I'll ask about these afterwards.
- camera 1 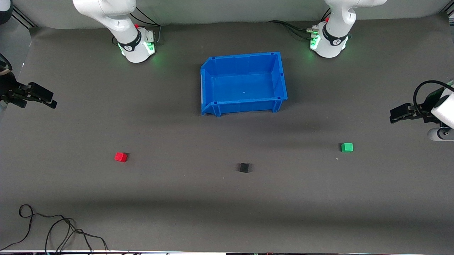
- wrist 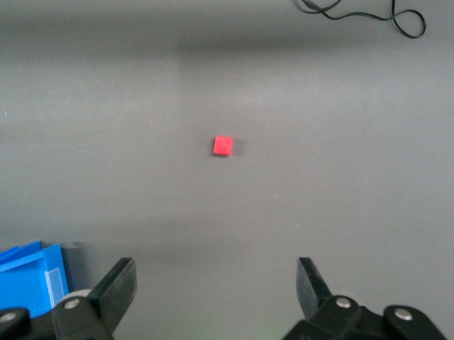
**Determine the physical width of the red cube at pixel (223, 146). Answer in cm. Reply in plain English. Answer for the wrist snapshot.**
It measures about 3.9 cm.

